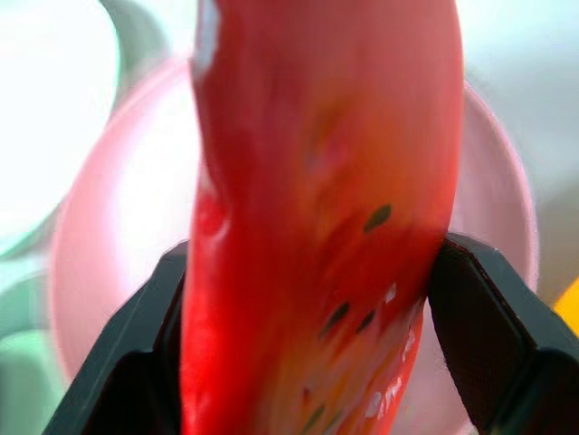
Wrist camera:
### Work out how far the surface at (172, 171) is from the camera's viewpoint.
0.194 meters

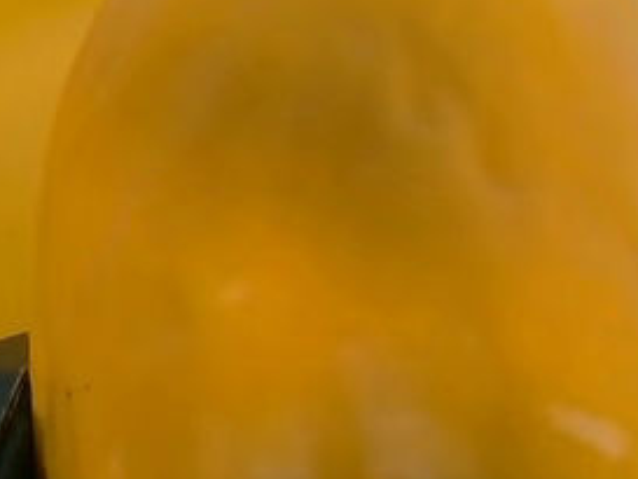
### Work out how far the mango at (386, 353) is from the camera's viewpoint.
0.060 meters

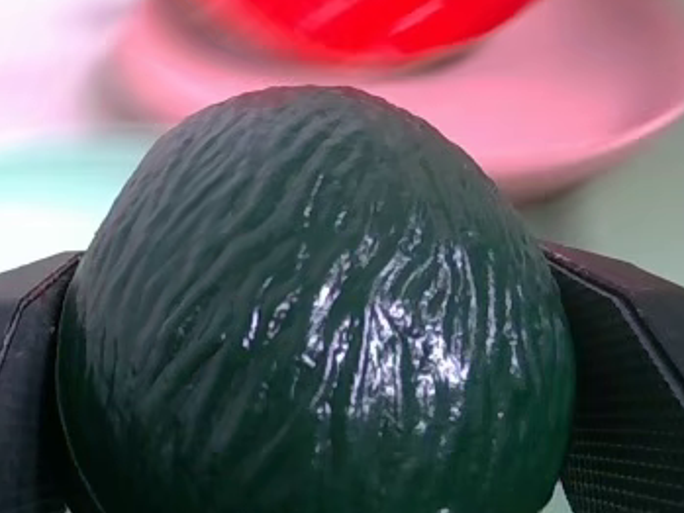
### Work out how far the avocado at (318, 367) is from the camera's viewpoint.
0.065 meters

